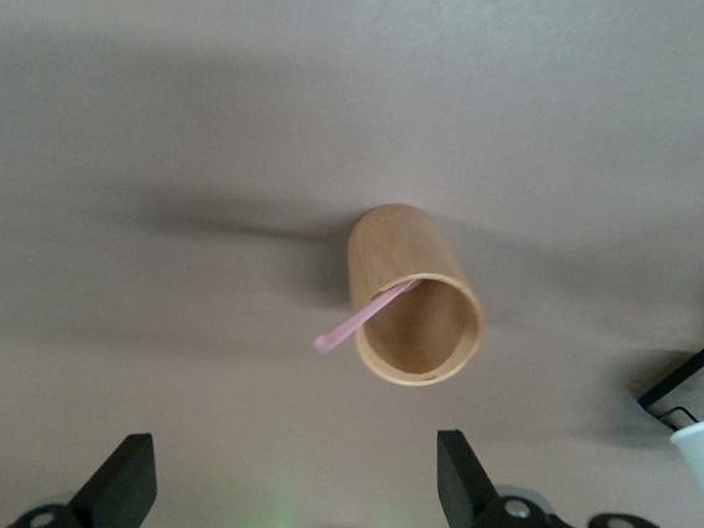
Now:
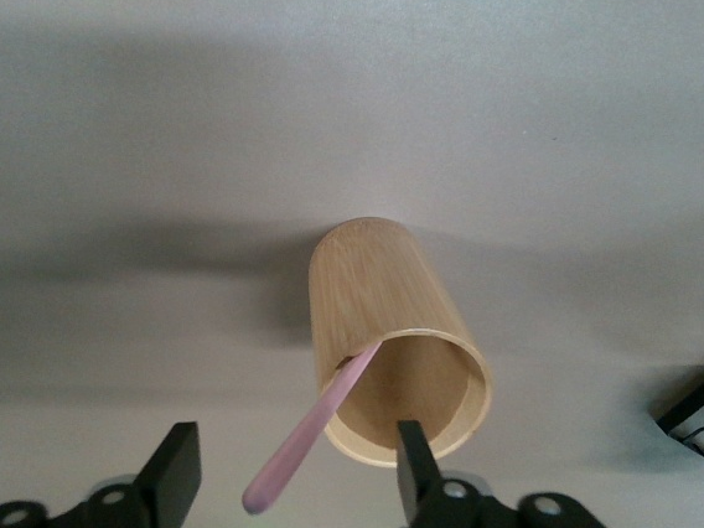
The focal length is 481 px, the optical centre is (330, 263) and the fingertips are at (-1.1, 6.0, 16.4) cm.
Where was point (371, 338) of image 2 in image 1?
[397, 279]
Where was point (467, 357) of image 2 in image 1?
[467, 301]
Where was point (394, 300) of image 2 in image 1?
[414, 256]
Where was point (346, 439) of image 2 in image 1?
[371, 358]
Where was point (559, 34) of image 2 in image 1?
[555, 67]
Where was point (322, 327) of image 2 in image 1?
[359, 276]
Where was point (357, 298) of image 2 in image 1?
[387, 255]
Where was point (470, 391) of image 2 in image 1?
[467, 331]
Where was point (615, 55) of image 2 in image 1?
[601, 85]
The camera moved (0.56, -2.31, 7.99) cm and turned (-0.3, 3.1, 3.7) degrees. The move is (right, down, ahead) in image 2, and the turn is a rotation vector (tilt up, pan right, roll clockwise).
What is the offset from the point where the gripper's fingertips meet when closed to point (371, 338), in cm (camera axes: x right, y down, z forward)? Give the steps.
Match in image 1: (397, 279)
Lens distortion: small
Corrected for the turn = (397, 279) rotated by (0.3, -3.1, -3.7) degrees = (371, 273)
Disparity in y = 273 - 338 = -65 px
Pixels from centre = 273 - 263 = 10 px
Depth = (focal length * move down - pixels from centre * move ahead) / disparity = (481 * (-2.31) - 10 * 7.99) / (-65) = (-1111.11 - 79.9) / (-65) = -1191.01 / (-65) = 18.3 cm
Right of the camera = (x - centre x) * depth / focal length = (371 - 330) * 18.3 / 481 = 1.6 cm
Down from the camera = (y - centre y) * depth / focal length = (338 - 263) * 18.3 / 481 = 2.9 cm
Offset = (right, down, depth) - fingertips = (1.6, 2.9, 18.3) - (-1.1, 6.0, 16.4) = (2.7, -3.1, 1.9) cm
Between the fingers? no
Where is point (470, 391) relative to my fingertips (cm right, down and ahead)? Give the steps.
Match in image 1: (467, 331)
Lens distortion: small
Corrected for the turn = (467, 331) rotated by (0.3, -3.1, -3.7) degrees = (443, 319)
Disparity in y = 319 - 391 = -72 px
Pixels from centre = 319 - 263 = 56 px
Depth = (focal length * move down - pixels from centre * move ahead) / disparity = (481 * (-2.31) - 56 * 7.99) / (-72) = (-1111.11 - 447.44) / (-72) = -1558.55 / (-72) = 21.6 cm
Right of the camera = (x - centre x) * depth / focal length = (470 - 330) * 21.6 / 481 = 6.3 cm
Down from the camera = (y - centre y) * depth / focal length = (391 - 263) * 21.6 / 481 = 5.7 cm
Offset = (right, down, depth) - fingertips = (6.3, 5.7, 21.6) - (-1.1, 6.0, 16.4) = (7.4, -0.3, 5.2) cm
Between the fingers? no
